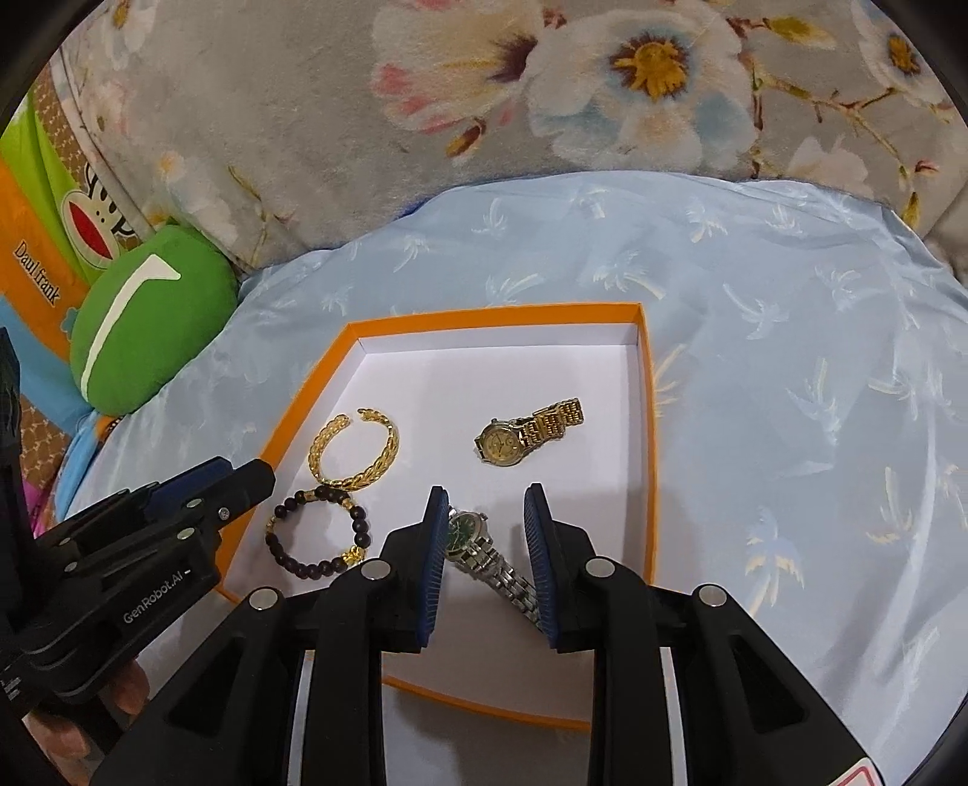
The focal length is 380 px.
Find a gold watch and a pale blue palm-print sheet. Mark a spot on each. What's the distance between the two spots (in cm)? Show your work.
Gold watch: at (502, 443), depth: about 18.1 cm
Pale blue palm-print sheet: at (761, 432), depth: about 15.3 cm
Offset in the image plane: about 13.2 cm
Depth offset = 18.1 - 15.3 = 2.8 cm
Straight-line distance = sqrt(offset in the image plane^2 + depth offset^2) = sqrt(13.2^2 + 2.8^2) = 13.5 cm
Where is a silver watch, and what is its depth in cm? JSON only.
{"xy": [472, 549], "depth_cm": 14.6}
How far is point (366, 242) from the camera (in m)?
0.376
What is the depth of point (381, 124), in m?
0.292
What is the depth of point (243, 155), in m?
0.303
